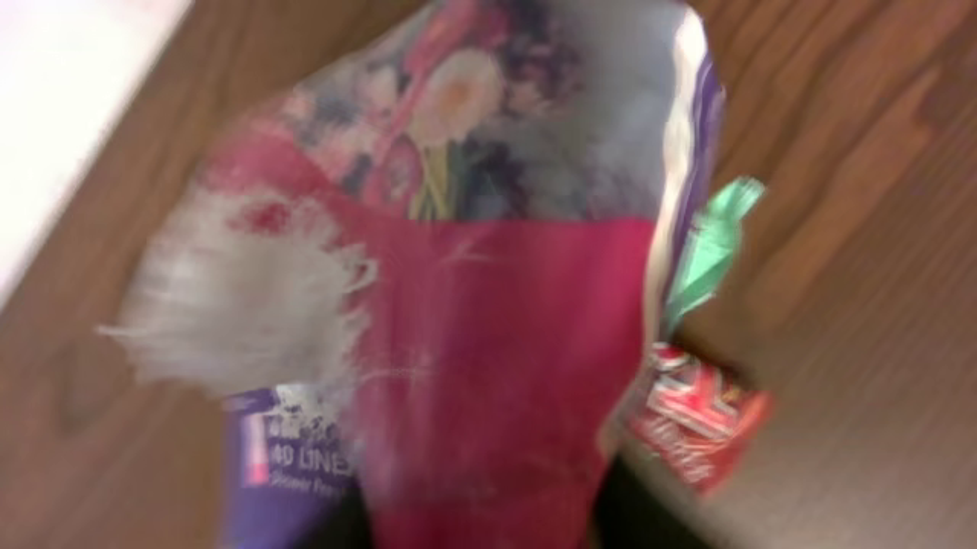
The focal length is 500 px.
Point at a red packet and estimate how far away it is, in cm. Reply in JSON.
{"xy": [696, 418], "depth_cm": 18.0}
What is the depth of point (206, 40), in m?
0.29
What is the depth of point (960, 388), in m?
0.18
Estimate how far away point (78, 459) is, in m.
0.29
